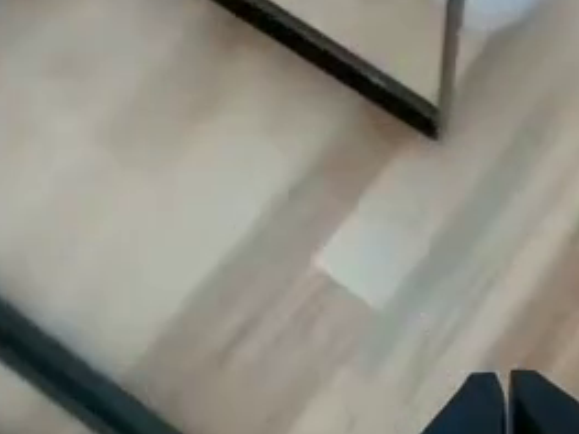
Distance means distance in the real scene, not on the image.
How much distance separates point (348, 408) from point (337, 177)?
0.395ft

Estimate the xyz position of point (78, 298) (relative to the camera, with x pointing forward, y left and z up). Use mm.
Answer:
(379, 102, -42)

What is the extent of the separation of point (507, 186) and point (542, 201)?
0.068ft

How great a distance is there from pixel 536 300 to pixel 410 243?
0.072 m

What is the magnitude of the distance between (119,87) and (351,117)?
12.2 cm

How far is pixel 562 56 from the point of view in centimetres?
38.9

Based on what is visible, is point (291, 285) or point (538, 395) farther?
point (291, 285)

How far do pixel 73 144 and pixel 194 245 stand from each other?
3.27 inches

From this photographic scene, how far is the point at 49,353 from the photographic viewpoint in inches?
14.26

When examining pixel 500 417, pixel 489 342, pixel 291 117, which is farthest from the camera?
pixel 291 117

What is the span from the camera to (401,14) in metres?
0.390

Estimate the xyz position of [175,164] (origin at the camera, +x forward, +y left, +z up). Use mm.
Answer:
(393, 57, 26)

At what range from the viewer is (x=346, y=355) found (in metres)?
0.357

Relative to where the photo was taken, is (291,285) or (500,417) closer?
(500,417)

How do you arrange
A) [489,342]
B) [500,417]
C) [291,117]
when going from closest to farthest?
1. [500,417]
2. [489,342]
3. [291,117]

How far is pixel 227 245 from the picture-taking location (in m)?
0.379

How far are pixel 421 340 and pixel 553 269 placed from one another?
80 mm

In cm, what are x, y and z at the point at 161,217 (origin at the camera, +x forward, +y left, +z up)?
(38.6, 6.3, -0.1)

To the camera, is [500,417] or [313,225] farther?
[313,225]

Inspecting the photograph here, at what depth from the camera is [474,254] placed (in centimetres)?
36.4

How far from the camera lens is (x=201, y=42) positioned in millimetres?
410

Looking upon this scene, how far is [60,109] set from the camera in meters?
0.407

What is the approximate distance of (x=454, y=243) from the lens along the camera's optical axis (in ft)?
1.204
